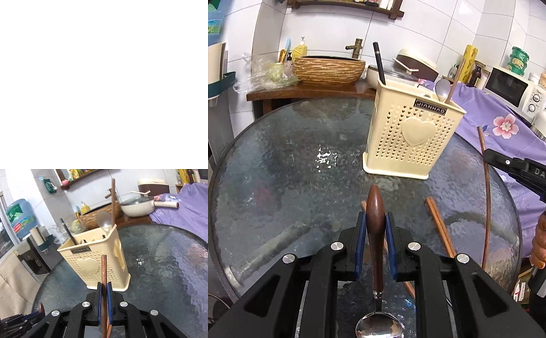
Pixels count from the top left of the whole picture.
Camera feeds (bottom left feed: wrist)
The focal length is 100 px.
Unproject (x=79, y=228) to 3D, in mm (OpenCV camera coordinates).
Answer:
(-223, -233, 871)

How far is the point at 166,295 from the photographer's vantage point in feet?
0.599

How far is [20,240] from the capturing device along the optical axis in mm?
873

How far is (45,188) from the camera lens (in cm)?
72.3

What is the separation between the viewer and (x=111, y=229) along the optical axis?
216mm

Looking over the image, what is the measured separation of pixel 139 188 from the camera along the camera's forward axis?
2.388 feet

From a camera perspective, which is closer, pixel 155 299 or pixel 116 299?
pixel 116 299

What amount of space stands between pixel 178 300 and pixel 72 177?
126.0 centimetres

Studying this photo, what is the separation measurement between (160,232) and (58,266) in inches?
22.74

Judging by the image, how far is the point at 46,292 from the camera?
0.363 meters

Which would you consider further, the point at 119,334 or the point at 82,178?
the point at 82,178

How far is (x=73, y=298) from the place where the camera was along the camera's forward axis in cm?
28.9

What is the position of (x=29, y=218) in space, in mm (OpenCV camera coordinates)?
(-730, -361, 735)

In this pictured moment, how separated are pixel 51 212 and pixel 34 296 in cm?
96.1

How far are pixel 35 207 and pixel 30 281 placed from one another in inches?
32.59

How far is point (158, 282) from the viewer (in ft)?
0.732

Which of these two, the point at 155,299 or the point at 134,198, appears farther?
the point at 134,198
